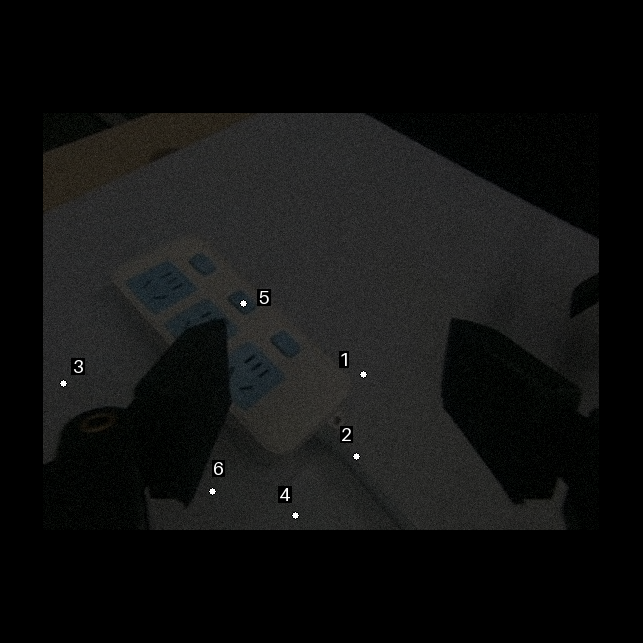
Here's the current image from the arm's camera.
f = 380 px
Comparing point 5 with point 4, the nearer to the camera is point 4.
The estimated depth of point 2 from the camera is 243 millimetres.
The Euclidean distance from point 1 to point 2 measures 60 millimetres.
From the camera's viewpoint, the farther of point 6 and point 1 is point 1.
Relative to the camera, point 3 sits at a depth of 222 millimetres.
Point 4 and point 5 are 133 millimetres apart.
